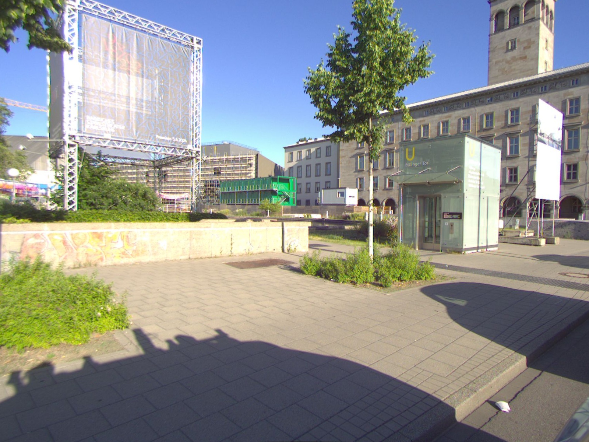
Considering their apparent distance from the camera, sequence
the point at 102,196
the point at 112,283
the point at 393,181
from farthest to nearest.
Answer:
the point at 393,181 → the point at 102,196 → the point at 112,283

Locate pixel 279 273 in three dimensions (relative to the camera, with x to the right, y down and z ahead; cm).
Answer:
(-32, 107, 774)

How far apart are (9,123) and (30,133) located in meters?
67.9

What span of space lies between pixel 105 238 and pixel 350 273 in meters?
5.46

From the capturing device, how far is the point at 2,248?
7129 mm

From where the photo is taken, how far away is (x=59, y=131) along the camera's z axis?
582 inches

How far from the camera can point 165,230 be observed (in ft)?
30.0

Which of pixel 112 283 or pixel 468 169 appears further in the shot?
pixel 468 169

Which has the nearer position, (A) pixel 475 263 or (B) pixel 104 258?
(B) pixel 104 258

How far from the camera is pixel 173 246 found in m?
9.25

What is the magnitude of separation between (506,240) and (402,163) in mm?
8167

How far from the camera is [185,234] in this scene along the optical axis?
31.0 ft

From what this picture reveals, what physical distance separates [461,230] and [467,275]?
5451 mm

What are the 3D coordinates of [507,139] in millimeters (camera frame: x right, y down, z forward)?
(31365, -11557, 52673)

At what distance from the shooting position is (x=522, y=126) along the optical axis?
51463mm

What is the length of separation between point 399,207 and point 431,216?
2097 millimetres

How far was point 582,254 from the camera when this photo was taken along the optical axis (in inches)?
523

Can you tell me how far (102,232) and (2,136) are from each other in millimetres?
73378

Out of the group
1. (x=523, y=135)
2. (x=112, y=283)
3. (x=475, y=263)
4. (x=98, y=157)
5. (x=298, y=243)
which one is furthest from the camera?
(x=523, y=135)

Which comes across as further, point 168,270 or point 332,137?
point 332,137

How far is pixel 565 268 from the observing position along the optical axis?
31.2 ft

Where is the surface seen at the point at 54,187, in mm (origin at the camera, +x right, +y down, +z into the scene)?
(-11294, -1526, 17546)

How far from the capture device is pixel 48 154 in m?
17.1
